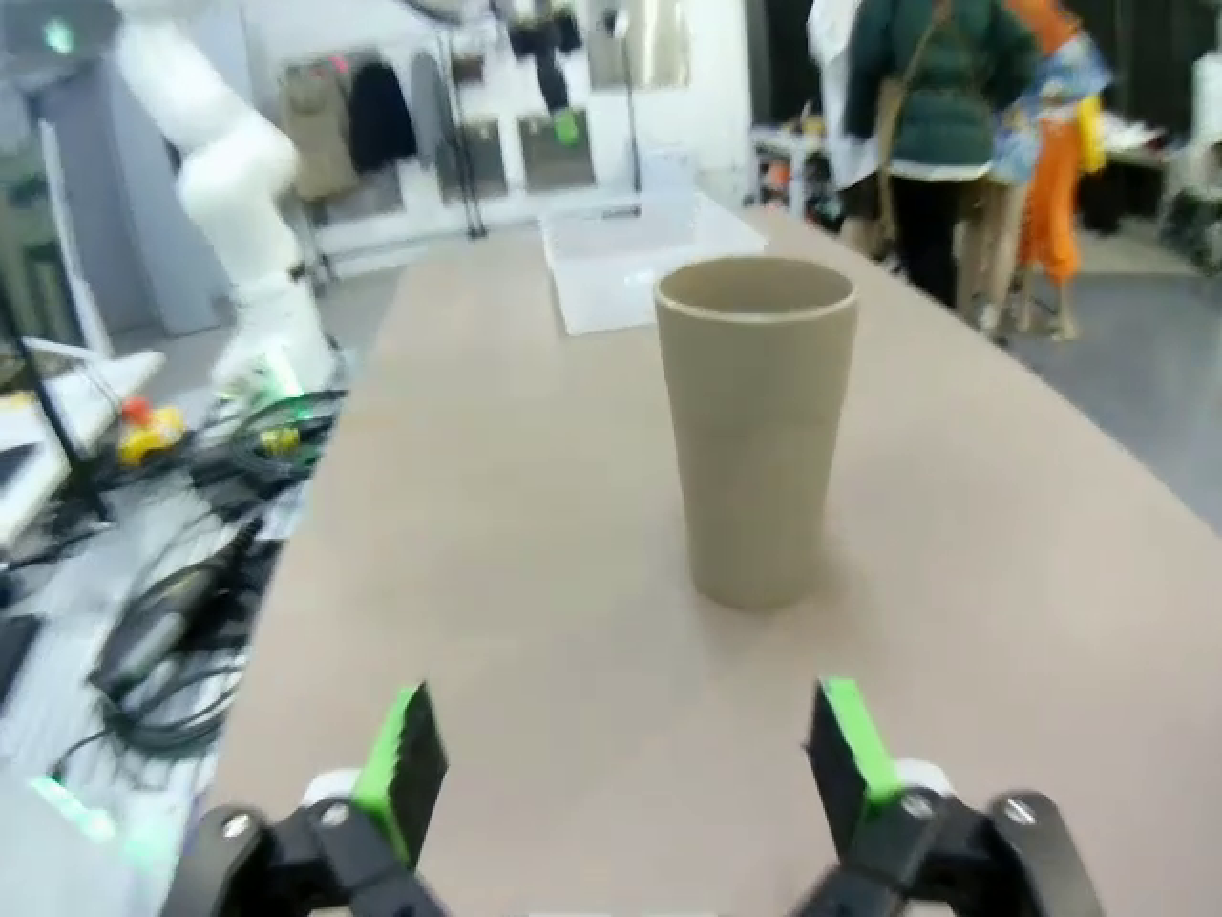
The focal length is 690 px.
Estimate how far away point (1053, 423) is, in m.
0.454
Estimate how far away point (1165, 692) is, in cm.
25.0
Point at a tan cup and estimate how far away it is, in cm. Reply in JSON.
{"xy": [757, 333], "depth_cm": 24.4}
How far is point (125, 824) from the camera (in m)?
0.374
